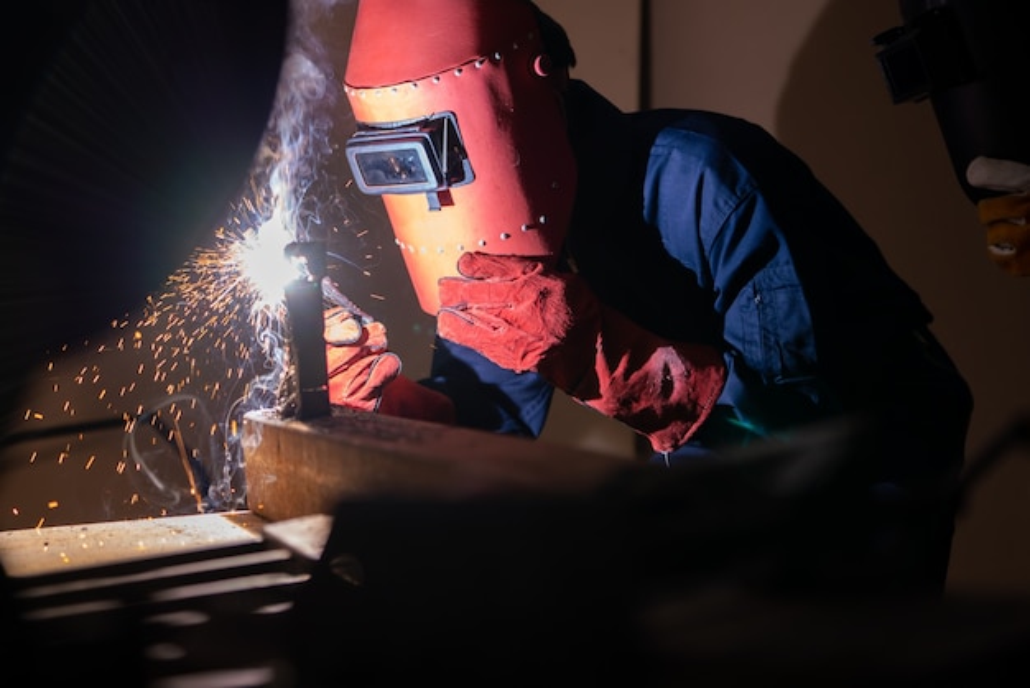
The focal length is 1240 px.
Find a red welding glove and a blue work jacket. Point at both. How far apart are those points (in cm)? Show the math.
Red welding glove: at (579, 346), depth ≈ 128.7 cm
Blue work jacket: at (714, 274), depth ≈ 132.6 cm
Difference in the image plane ≈ 16.5 cm
Depth difference = 132.6 - 128.7 = 3.9 cm
Distance = sqrt(difference in the image plane^2 + depth difference^2) = sqrt(16.5^2 + 3.9^2) = 17.0 cm
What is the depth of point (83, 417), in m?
1.655
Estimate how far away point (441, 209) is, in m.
1.336
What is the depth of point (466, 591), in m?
0.815
